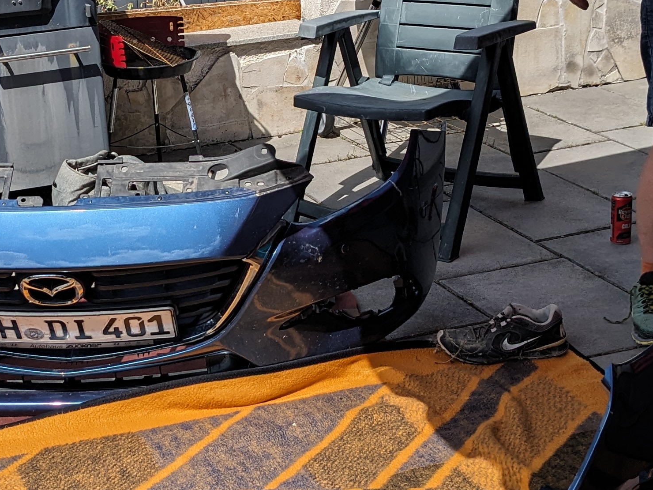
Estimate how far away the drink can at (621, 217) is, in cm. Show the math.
Endpoints: (621, 190), (621, 244)
True size ≈ 15.5 cm
Size in the image = 244 − 190 = 54 px
Focal length ≈ 1390 px
Distance from the camera = focal length × true size / size in the image = 1390 × 15.5 / 54 = 399.0 cm
